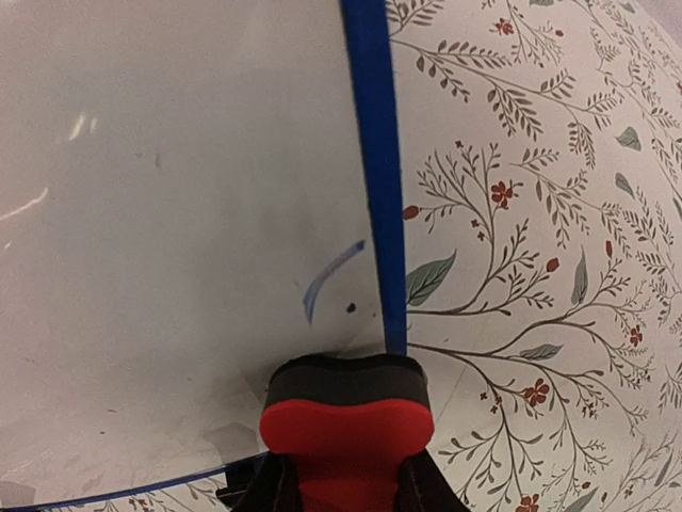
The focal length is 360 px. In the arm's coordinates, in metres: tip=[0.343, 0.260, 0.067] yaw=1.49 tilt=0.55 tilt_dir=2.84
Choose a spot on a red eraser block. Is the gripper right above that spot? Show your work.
Red eraser block: pixel (346, 421)
Where the gripper would land: (347, 440)
Gap right in the picture: about -0.003 m
Gap up in the picture: about 0.016 m
Picture right, in the arm's axes = (cos(yaw), sin(yaw)) = (cos(1.49), sin(1.49)) = (0.081, 0.997)
Picture up, in the arm's axes = (-sin(yaw), cos(yaw)) = (-0.997, 0.081)
Move = gap right * picture right + gap up * picture up = -0.003 * (0.081, 0.997) + 0.016 * (-0.997, 0.081) = (-0.016, -0.002) m
New position = tip + move = (0.343, 0.260) + (-0.016, -0.002) = (0.327, 0.258) m
Length of the move = sqrt((-0.016)^2 + (-0.002)^2) = 0.016 m
Lined up (within 0.02 m)? 0.016 < 0.02, so yes
